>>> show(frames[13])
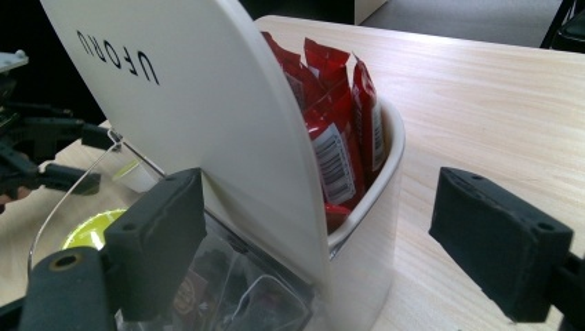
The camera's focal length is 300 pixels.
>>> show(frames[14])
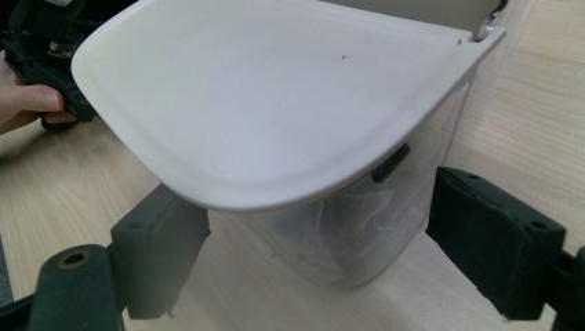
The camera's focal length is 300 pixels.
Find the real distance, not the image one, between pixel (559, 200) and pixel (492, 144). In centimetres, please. As the crow flies, pixel (559, 200) to pixel (492, 144) is 5.0 centimetres.
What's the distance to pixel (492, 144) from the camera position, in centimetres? The distance between the lens and pixel (492, 144) is 20.1 centimetres.
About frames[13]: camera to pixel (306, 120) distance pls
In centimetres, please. The camera sees pixel (306, 120) at a depth of 9.5 centimetres.
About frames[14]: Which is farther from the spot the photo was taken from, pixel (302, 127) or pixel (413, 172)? Of pixel (302, 127) and pixel (413, 172), the camera is farther from pixel (413, 172).
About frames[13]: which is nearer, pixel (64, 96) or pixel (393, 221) Of pixel (64, 96) and pixel (393, 221), the camera is closer to pixel (393, 221).
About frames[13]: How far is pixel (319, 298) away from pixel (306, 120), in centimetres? The Euclidean distance from pixel (319, 298) to pixel (306, 120) measures 5.5 centimetres.
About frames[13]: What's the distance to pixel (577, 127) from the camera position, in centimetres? Measured from the camera, pixel (577, 127) is 25.3 centimetres away.
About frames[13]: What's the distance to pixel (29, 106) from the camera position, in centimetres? Pixel (29, 106) sits 29.0 centimetres from the camera.
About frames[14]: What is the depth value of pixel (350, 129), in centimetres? The range from the camera to pixel (350, 129) is 8.6 centimetres.
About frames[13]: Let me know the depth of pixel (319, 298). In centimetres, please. Relative to the camera, pixel (319, 298) sits at a depth of 9.2 centimetres.
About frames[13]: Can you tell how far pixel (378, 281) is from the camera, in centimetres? Looking through the camera, pixel (378, 281) is about 15.5 centimetres away.
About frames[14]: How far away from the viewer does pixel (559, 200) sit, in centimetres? Pixel (559, 200) is at a depth of 17.0 centimetres.
